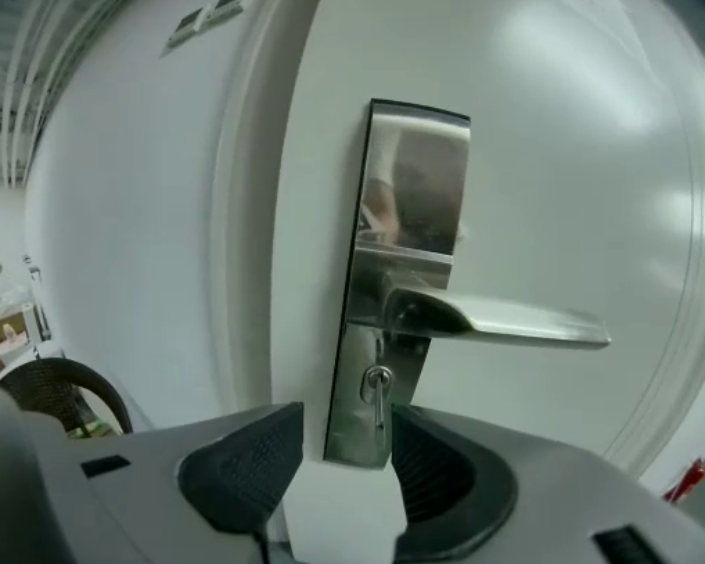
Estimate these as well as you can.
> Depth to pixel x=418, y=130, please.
Around 126 millimeters
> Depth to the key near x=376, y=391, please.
Around 156 millimeters
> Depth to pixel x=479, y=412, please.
Around 162 millimeters
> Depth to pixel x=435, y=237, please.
Around 134 millimeters
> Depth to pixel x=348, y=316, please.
Around 149 millimeters
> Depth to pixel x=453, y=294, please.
Around 148 millimeters
